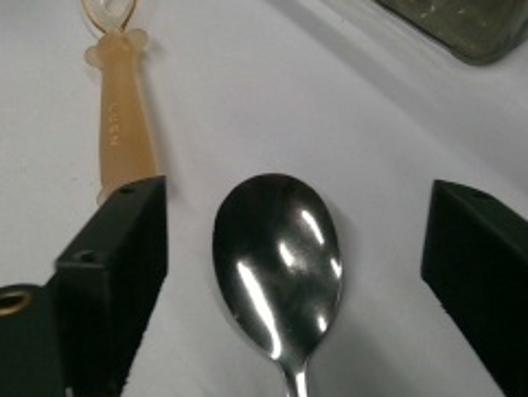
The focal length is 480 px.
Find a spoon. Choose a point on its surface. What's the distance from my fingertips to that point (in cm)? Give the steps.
Where the fingertips would meet: pixel (287, 203), depth ≈ 11.2 cm
Spoon: pixel (277, 246), depth ≈ 13.1 cm
Forward = object depth - fingertip depth = 13.1 - 11.2 = 1.9 cm
Right of the fingertips ≈ -0.1 cm
Down from the fingertips ≈ 1.3 cm
Total distance = sqrt(forward^2 + right^2 + down^2) = sqrt(1.9^2 + (-0.1)^2 + 1.3^2) = 2.3 cm
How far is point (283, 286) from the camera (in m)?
0.129
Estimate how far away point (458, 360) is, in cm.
12.2
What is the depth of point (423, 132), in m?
0.157
